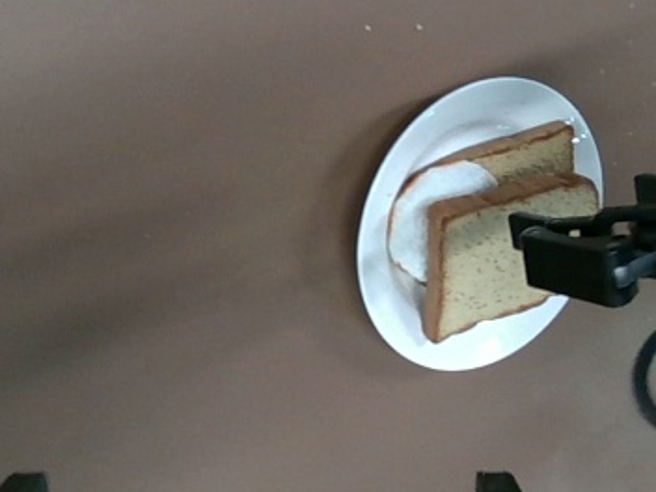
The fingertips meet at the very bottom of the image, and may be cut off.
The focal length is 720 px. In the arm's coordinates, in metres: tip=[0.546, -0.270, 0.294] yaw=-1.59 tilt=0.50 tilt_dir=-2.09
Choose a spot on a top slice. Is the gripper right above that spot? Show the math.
Top slice: pixel (491, 274)
Going straight down, the gripper lands at: (69, 181)
Offset right in the image ≈ 0.273 m
Offset up in the image ≈ -0.095 m
Image right, in the arm's axes = (cos(yaw), sin(yaw)) = (cos(-1.59), sin(-1.59)) = (-0.019, -1.000)
Image up, in the arm's axes = (-sin(yaw), cos(yaw)) = (1.000, -0.019)
Move = offset right · image right + offset up · image up = 0.273 · (-0.019, -1.000) + (-0.095) · (1.000, -0.019) = (-0.100, -0.271) m
Goal = tip + move = (0.546, -0.270) + (-0.100, -0.271) = (0.446, -0.541) m
Length of the move = √((-0.100)² + (-0.271)²) = 0.289 m
Lined up (within 0.02 m)? 0.289 ≥ 0.02, so no
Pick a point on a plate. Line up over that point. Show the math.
Plate: pixel (388, 289)
Going straight down, the gripper lands at: (69, 181)
Offset right in the image ≈ 0.207 m
Offset up in the image ≈ -0.105 m
Image right, in the arm's axes = (cos(yaw), sin(yaw)) = (cos(-1.59), sin(-1.59)) = (-0.019, -1.000)
Image up, in the arm's axes = (-sin(yaw), cos(yaw)) = (1.000, -0.019)
Move = offset right · image right + offset up · image up = 0.207 · (-0.019, -1.000) + (-0.105) · (1.000, -0.019) = (-0.109, -0.205) m
Goal = tip + move = (0.546, -0.270) + (-0.109, -0.205) = (0.437, -0.475) m
Length of the move = √((-0.109)² + (-0.205)²) = 0.232 m
Lined up before moving (within 0.02 m)? 0.232 ≥ 0.02, so no
